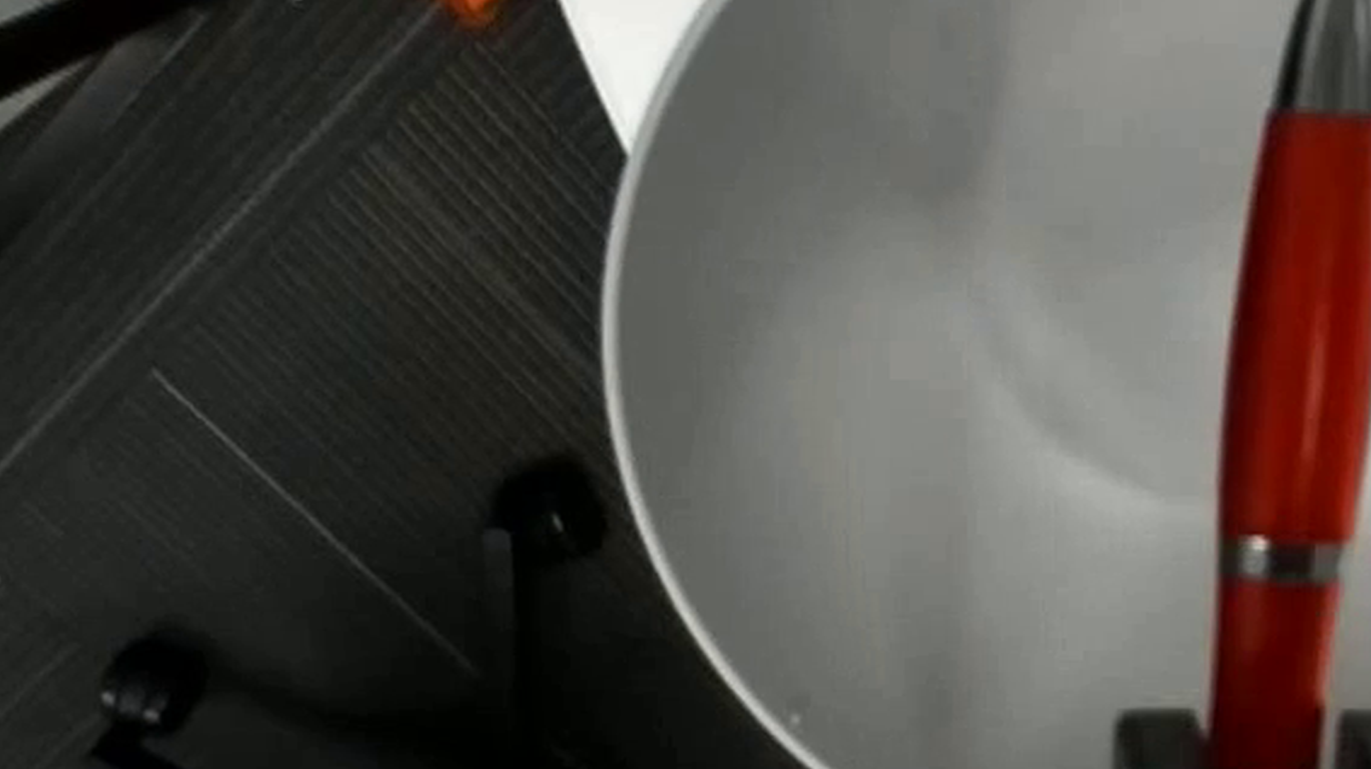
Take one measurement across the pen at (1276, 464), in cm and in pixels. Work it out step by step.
True span ≈ 1.3 cm
Endpoints: (1219, 460), (1363, 472)
Apparent span = √((1363 − 1219)² + (472 − 460)²) = 144 px
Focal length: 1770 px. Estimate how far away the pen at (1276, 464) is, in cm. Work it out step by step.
Depth = focal length × true span ÷ apparent span = 1770 × 1.3 ÷ 144 = 16.0 cm
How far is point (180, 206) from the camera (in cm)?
117.8
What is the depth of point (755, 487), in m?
0.276
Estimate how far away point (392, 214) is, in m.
1.160
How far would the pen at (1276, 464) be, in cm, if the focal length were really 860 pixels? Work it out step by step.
Depth = focal length × true span ÷ apparent span = 860 × 1.3 ÷ 144 = 7.8 cm
